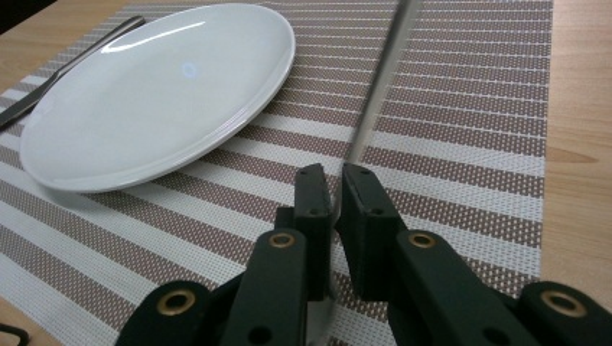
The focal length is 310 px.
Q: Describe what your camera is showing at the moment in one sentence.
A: A black gripper has its fingers around a long, thin metallic utensil above a brown and white mat on a wooden table, with a white plate and another metal utensil to the left.
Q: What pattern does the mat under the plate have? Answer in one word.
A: Striped
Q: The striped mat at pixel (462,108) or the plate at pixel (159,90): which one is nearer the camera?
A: The striped mat.
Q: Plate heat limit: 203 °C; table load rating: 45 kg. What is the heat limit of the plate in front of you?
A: The plate's heat limit is 203 °C.
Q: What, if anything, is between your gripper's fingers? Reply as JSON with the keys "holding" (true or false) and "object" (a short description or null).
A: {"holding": true, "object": "long, thin, shiny metallic utensil"}
